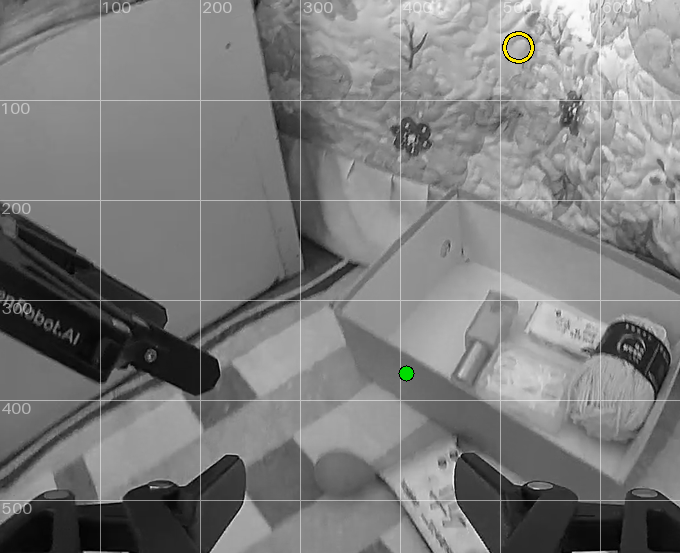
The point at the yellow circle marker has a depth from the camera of forty-two centimetres.
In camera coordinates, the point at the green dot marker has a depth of thirty-nine centimetres.
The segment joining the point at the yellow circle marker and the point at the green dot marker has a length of thirty-four centimetres.
